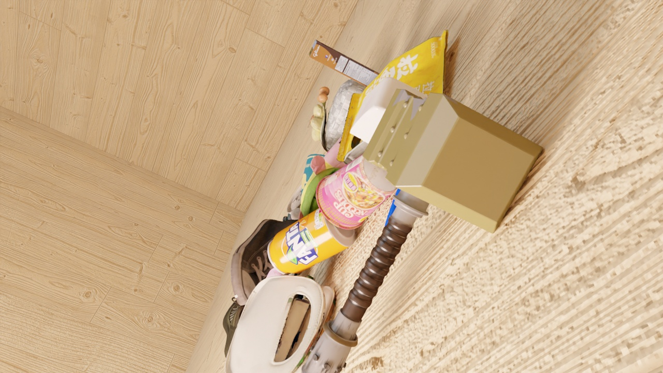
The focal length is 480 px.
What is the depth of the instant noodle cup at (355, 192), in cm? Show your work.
Edges: (327, 220), (382, 168)
Real size ≈ 11.5 cm
Size in pixels = √((382 - 327)² + (220 - 168)²) = 76 px
Distance = focal length × real size / size in pixels = 480 × 11.5 / 76 = 72.6 cm
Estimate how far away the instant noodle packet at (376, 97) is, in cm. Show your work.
Edges: (447, 30), (338, 160)
Real size ≈ 27.4 cm
Size in pixels = √((447 - 338)² + (160 - 30)²) = 170 px
Distance = focal length × real size / size in pixels = 480 × 27.4 / 170 = 77.4 cm
